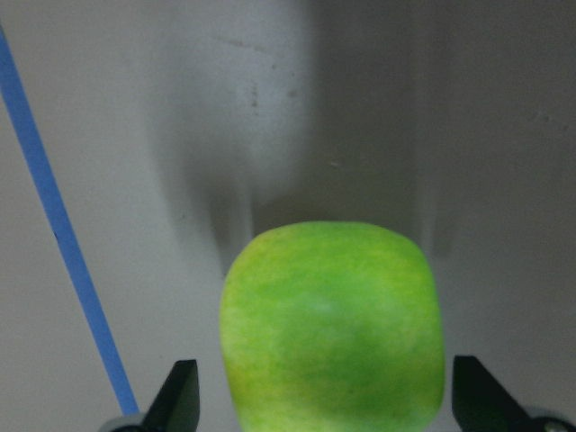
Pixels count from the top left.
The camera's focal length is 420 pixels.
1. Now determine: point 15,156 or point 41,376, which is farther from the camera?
Point 41,376 sits farther back.
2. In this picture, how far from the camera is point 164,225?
Close to 0.180 metres.
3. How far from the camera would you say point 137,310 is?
I'd estimate 0.199 metres.
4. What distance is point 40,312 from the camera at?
Its depth is about 0.204 metres.
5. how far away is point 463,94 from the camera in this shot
Roughly 0.150 metres.
